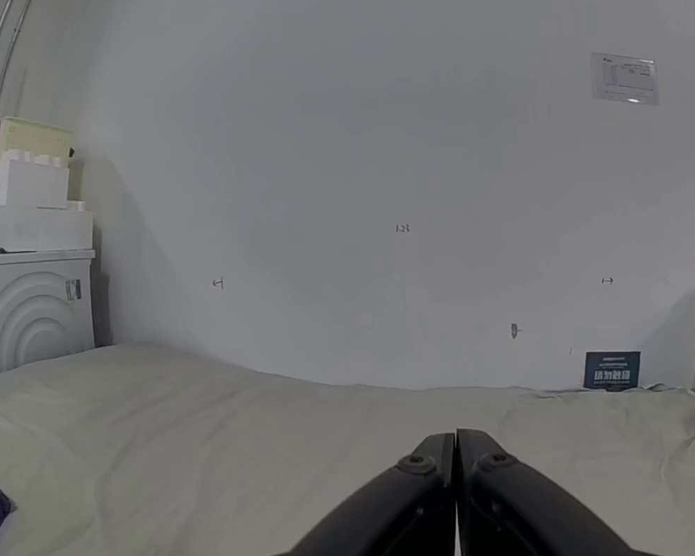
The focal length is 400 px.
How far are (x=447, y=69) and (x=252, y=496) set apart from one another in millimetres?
1191

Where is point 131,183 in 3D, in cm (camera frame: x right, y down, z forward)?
(-92.0, -36.7, 151.7)

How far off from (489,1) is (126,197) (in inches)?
61.09

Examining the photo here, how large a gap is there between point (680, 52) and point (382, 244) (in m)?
1.176

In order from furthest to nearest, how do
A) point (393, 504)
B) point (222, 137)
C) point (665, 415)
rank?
point (222, 137), point (665, 415), point (393, 504)

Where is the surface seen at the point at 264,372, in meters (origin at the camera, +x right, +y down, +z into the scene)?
(-0.290, 0.316, 1.339)

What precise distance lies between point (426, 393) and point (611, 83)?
1.089 m

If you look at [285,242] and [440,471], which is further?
[285,242]

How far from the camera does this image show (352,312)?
1.224m

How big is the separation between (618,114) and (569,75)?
19.5 cm

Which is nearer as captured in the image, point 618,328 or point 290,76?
point 618,328

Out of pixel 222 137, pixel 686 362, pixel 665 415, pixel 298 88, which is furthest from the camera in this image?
pixel 222 137

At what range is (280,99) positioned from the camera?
1.268 meters

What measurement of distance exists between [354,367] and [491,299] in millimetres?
472

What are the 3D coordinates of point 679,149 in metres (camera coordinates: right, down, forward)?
(0.973, -0.396, 0.860)

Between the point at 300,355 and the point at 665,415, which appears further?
the point at 300,355

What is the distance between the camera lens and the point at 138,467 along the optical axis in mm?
636

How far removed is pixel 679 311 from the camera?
0.895 m

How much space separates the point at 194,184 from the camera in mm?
1399

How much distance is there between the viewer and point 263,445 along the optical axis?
77.2 cm

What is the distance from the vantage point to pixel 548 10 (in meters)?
0.959

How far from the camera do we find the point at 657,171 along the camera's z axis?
89.3 centimetres

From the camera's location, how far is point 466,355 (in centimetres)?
111.9
